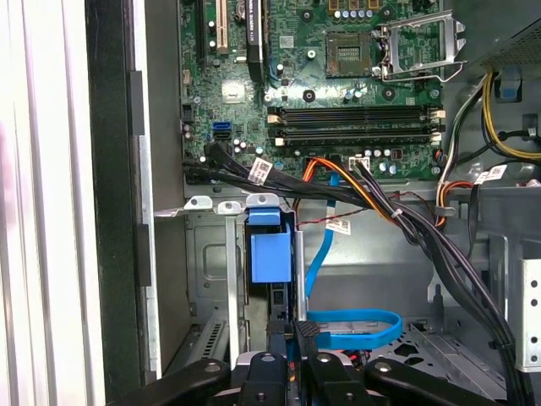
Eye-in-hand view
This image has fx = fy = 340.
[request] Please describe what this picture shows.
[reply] The picture shows the inside of an open computer case, with a green circuit board at the top, bundled cables across the middle and a black gripper at the bottom edge.
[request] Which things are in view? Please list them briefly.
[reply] Motherboard, memory slots, cables, blue latch, metal chassis, black gripper
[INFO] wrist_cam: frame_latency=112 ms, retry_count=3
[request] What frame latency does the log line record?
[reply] The log line records a frame latency of 112 ms.
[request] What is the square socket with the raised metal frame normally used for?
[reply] Holding a processor
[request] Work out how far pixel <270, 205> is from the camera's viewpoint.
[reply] About 7.0 inches.
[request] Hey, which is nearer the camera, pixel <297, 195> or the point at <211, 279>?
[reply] Pixel <297, 195>.
